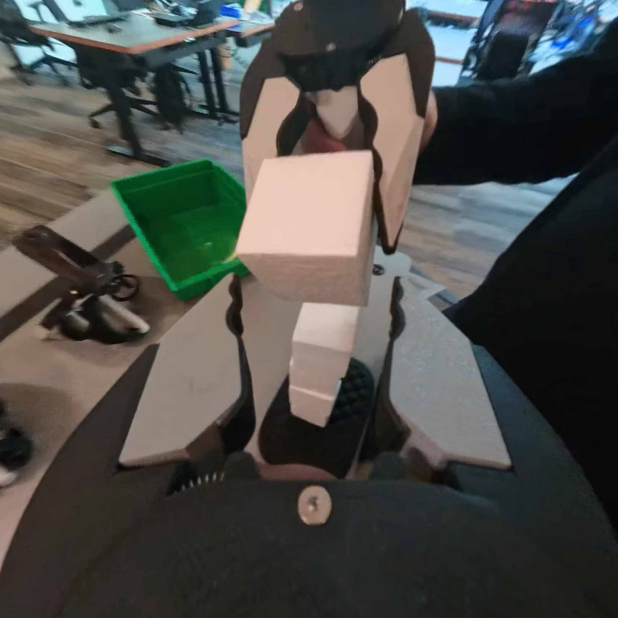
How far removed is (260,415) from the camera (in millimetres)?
410

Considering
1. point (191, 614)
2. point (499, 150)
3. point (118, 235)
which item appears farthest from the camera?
point (118, 235)

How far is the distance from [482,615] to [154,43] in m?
2.625

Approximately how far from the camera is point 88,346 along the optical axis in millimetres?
465

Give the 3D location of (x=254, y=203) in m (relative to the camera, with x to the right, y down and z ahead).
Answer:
(-0.022, -0.044, 0.119)

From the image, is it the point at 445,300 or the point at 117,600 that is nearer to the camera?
the point at 117,600

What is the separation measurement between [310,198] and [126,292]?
1.630 feet

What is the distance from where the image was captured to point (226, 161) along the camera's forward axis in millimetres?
2436

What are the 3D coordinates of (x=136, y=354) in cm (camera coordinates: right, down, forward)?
(-26.6, 7.0, 46.0)

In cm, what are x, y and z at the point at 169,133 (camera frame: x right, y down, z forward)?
(-129.6, -164.0, 271.2)

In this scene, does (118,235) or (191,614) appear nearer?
(191,614)

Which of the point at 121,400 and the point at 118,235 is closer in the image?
the point at 121,400

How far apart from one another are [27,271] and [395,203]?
27.93 inches

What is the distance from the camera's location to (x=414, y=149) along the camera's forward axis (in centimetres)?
12.9

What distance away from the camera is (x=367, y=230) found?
4.51 inches

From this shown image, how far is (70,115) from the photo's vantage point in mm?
2850

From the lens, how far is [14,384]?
16.72 inches

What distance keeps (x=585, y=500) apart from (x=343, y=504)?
4.6 cm

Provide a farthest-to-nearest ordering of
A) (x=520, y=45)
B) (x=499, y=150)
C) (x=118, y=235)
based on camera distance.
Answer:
(x=520, y=45)
(x=118, y=235)
(x=499, y=150)

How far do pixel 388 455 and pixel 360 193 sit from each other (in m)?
0.088

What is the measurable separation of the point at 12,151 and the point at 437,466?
357.0cm

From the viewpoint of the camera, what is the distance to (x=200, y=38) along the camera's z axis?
2193 millimetres

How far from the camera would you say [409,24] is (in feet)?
0.473
